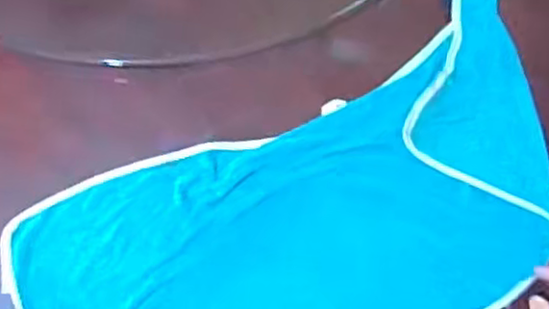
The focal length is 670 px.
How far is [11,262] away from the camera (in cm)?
66.6

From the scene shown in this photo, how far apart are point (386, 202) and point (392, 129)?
75 mm

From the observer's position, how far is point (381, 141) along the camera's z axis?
68.0 centimetres

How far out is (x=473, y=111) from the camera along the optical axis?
678 millimetres

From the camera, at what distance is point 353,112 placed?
0.689 meters

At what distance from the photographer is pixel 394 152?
2.224 feet

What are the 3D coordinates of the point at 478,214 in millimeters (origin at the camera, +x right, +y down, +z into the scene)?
(206, 61, 662)

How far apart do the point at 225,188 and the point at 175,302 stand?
0.404ft

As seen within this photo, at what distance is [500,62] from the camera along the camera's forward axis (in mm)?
681

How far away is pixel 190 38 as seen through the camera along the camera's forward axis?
31.65 inches

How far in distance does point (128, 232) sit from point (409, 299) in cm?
28.7

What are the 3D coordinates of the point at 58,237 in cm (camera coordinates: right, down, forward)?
(-21.2, 8.3, 67.1)

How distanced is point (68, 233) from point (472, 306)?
407 millimetres

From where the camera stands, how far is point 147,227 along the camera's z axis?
67.2 centimetres

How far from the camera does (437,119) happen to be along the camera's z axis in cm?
67.9

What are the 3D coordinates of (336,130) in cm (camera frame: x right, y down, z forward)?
(6.4, -2.4, 68.5)

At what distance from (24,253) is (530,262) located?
49.8cm

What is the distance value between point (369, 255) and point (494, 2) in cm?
29.2
